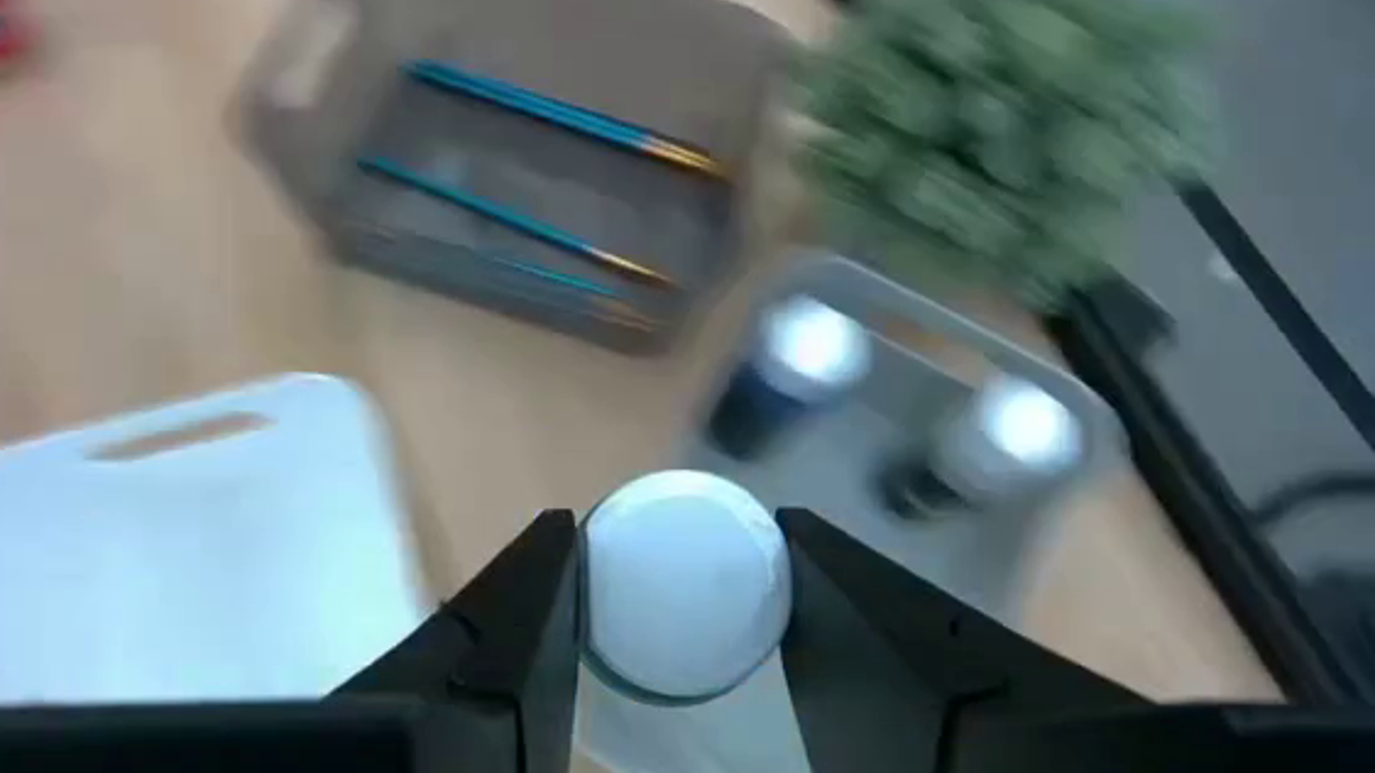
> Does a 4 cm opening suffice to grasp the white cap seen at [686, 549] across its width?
yes
